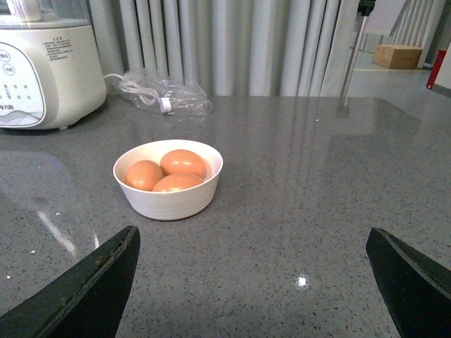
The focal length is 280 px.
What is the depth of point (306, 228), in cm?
28.6
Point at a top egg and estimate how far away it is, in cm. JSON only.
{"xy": [179, 161], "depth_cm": 32.8}
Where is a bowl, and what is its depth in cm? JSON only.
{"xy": [171, 205], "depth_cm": 27.1}
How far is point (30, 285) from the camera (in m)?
0.225
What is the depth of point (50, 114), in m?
0.454
